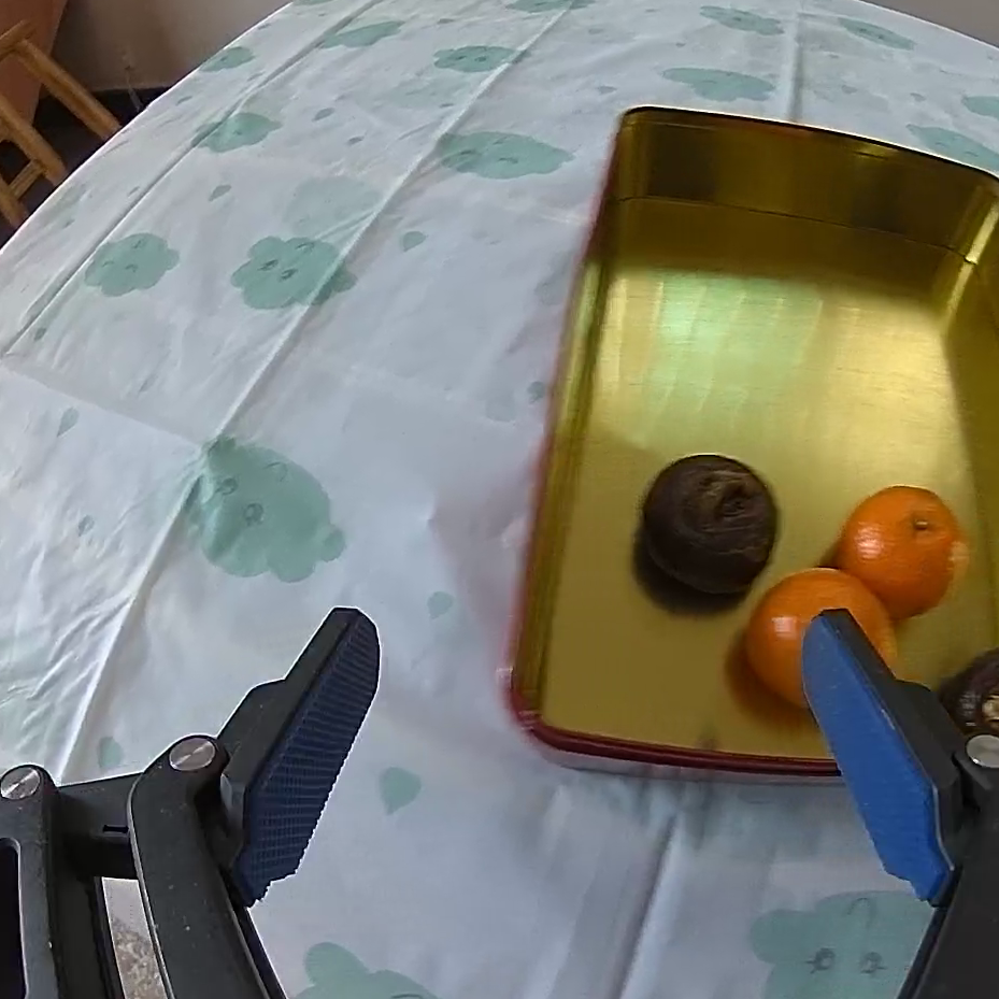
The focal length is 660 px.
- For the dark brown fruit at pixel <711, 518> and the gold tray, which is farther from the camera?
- The gold tray.
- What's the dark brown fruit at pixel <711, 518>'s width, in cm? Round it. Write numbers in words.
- Four centimetres.
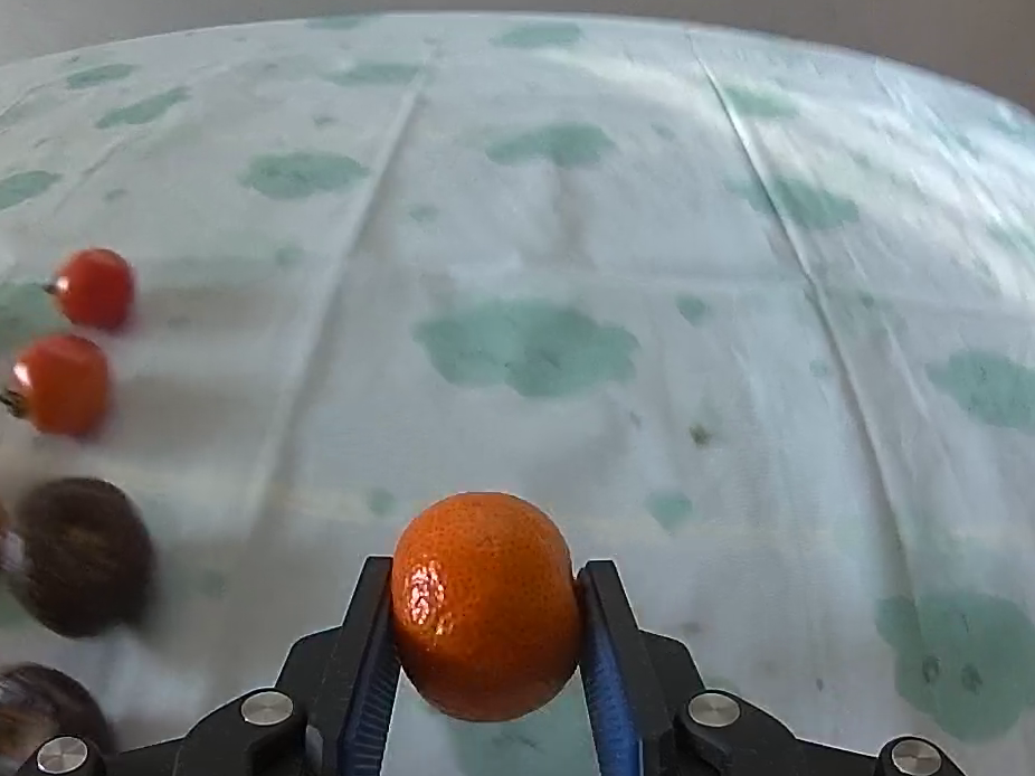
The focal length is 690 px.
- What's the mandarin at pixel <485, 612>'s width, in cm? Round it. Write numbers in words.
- Three centimetres.
